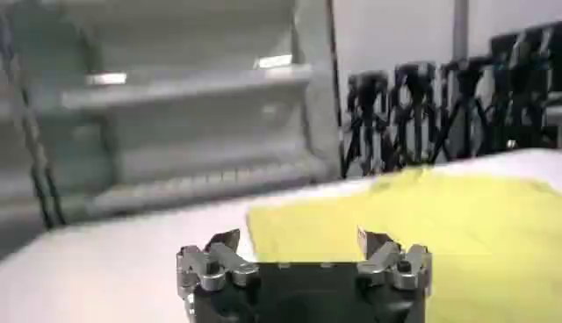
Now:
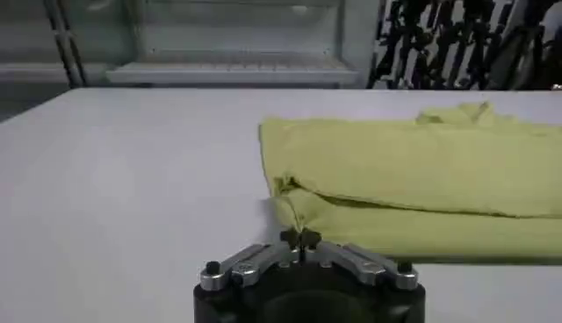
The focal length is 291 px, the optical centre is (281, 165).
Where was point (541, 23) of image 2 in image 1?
[477, 92]
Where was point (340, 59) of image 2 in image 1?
[310, 149]
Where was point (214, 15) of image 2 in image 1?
[189, 132]
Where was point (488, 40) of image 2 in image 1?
[438, 113]
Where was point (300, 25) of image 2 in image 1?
[269, 128]
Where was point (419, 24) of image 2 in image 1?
[374, 111]
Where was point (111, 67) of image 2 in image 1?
[89, 198]
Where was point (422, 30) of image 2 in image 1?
[378, 115]
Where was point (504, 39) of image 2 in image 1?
[451, 110]
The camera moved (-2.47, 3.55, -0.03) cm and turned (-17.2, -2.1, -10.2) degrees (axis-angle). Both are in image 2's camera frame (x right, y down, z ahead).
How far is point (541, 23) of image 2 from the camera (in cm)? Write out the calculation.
In image 1: (477, 92)
Lens distortion: small
Corrected for the turn = (477, 92) rotated by (17.2, 2.1, 10.2) degrees = (537, 30)
Parallax in y = 30 − 23 = 7 px, too small to triangulate
Depth by eye ≈ 119.9 cm
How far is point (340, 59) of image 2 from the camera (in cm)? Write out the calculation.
In image 1: (310, 149)
Lens distortion: small
Corrected for the turn = (310, 149) rotated by (17.2, 2.1, 10.2) degrees = (334, 64)
Parallax in x = 334 − 340 = -6 px, too small to triangulate
Depth by eye ≈ 129.6 cm
